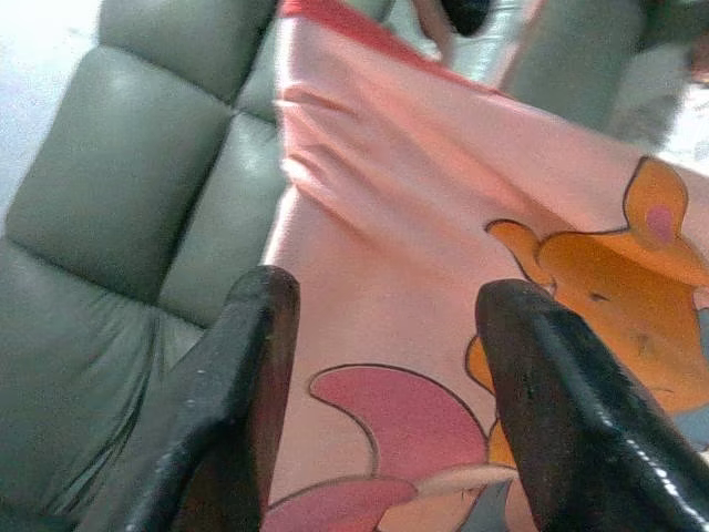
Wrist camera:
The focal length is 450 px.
Question: Could you estimate how far the spot at 537,229 is from the camera? Use a full sentence.
Answer: Judging by eye, the spot at 537,229 is 21.2 cm from the camera.

Question: How far is the spot at 47,184 from where the picture was taken? Use a full sentence.
Answer: Relative to the camera, the spot at 47,184 sits at a depth of 93.8 cm.

Question: Camera-to-spot at 656,53 range? Use a full sentence.
Answer: In camera coordinates, the spot at 656,53 has a depth of 91.1 cm.

